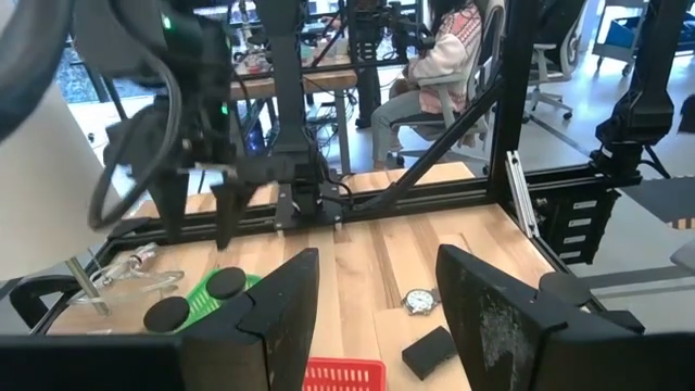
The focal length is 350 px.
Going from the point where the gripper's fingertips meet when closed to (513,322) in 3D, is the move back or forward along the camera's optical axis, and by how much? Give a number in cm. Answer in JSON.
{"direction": "back", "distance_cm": 4.3}

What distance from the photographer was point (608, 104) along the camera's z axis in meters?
3.231

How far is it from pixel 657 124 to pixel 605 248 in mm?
1360

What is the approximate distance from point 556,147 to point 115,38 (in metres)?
2.932

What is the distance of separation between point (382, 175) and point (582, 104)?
3.385 metres

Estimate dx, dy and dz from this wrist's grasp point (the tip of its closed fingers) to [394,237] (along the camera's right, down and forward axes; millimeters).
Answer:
(68, 48, 503)

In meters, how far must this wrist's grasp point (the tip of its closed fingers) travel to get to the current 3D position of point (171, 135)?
0.222

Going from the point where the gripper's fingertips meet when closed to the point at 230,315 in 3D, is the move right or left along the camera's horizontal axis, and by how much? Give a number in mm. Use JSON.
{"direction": "left", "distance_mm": 32}

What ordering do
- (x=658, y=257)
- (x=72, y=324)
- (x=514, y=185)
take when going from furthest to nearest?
1. (x=658, y=257)
2. (x=514, y=185)
3. (x=72, y=324)

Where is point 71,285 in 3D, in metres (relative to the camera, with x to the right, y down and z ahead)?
(-0.433, 0.134, 0.540)

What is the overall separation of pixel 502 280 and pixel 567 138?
3148 millimetres

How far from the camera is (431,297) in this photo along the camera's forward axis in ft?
1.576

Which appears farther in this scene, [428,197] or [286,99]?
[428,197]

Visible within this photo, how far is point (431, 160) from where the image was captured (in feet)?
2.030

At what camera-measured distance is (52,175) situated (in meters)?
0.347

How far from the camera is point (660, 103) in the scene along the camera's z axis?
59.6cm

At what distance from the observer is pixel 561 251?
72.2 cm

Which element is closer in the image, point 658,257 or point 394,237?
point 394,237

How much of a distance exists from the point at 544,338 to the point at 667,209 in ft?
8.324

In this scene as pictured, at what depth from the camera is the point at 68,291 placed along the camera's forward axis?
0.541 metres

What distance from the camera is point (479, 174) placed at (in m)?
0.757

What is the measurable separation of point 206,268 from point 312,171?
241 mm

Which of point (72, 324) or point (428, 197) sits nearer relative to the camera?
point (72, 324)

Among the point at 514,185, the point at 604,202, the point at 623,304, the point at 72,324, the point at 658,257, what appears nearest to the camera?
the point at 72,324

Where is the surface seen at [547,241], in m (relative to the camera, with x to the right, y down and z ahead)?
(0.403, 0.087, 0.710)

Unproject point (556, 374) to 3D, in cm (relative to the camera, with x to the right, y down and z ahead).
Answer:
(3.3, 2.8, 5.5)

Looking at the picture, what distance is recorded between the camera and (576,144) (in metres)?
2.607
